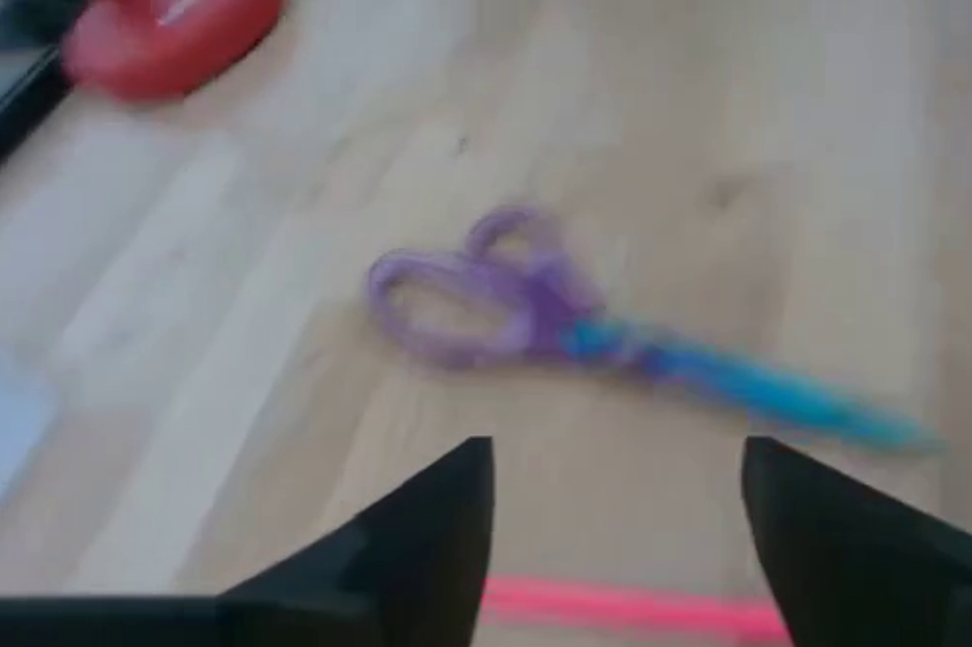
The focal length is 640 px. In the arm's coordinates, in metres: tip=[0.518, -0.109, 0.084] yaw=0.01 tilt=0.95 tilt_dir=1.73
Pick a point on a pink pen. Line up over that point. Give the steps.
Pink pen: pixel (618, 606)
Going straight down, the gripper lands at: (665, 587)
Gap right in the picture ≈ -0.013 m
Gap up in the picture ≈ -0.004 m
Picture right, in the arm's axes = (cos(yaw), sin(yaw)) = (cos(0.01), sin(0.01)) = (1.000, 0.010)
Picture up, in the arm's axes = (-sin(yaw), cos(yaw)) = (-0.010, 1.000)
Move = gap right × picture right + gap up × picture up = -0.013 × (1.000, 0.010) + (-0.004) × (-0.010, 1.000) = (-0.013, -0.004) m
Target = tip + move = (0.518, -0.109) + (-0.013, -0.004) = (0.505, -0.113) m
Length of the move = √((-0.013)² + (-0.004)²) = 0.014 m
Lined up to begin with (within 0.02 m)? 0.014 < 0.02, so yes
